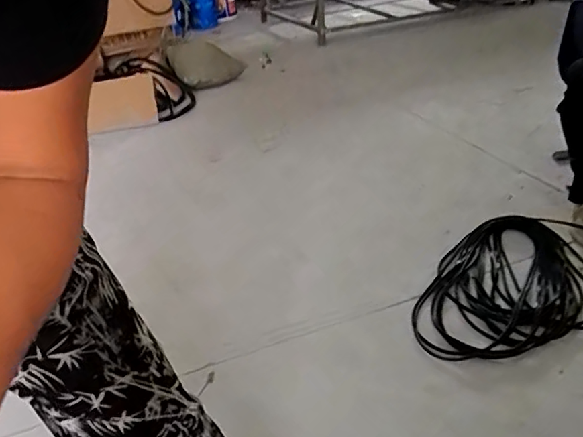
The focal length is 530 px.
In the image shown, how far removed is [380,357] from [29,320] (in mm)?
1143

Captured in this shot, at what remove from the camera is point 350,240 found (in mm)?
1897

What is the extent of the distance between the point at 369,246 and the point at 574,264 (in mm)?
623

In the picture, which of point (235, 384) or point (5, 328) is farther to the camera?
point (235, 384)

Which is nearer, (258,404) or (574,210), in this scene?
(258,404)

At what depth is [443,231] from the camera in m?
1.735

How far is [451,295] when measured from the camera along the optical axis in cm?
145.5

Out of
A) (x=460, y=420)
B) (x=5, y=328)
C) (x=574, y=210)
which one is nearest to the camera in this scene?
(x=5, y=328)

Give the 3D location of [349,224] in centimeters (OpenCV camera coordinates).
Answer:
(21.5, 2.4, 197.5)

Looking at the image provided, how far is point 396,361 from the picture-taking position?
1288 mm

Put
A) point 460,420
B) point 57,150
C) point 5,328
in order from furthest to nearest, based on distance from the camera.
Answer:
point 460,420 > point 57,150 > point 5,328

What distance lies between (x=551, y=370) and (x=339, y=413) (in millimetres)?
482

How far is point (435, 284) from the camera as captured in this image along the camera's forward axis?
1517 millimetres

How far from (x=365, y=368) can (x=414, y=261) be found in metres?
0.498

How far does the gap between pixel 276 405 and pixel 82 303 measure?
0.861m

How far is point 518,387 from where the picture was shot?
1230 mm

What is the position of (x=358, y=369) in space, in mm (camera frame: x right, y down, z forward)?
(164, 371, 1314)

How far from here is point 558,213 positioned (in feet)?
5.286

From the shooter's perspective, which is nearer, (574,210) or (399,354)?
(399,354)

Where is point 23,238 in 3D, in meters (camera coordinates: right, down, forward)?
(-0.151, 0.011, 0.295)

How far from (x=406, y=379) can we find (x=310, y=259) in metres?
0.691

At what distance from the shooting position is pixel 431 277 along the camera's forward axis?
161.0 centimetres

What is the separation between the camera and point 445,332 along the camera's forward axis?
4.415ft
